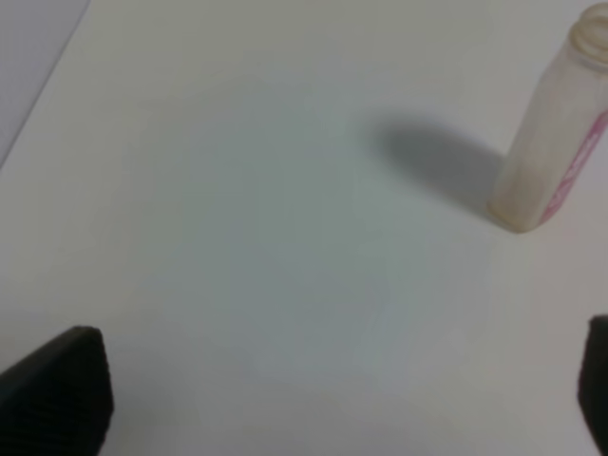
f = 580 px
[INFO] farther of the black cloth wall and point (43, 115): can't see any black cloth wall
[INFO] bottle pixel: (556, 142)
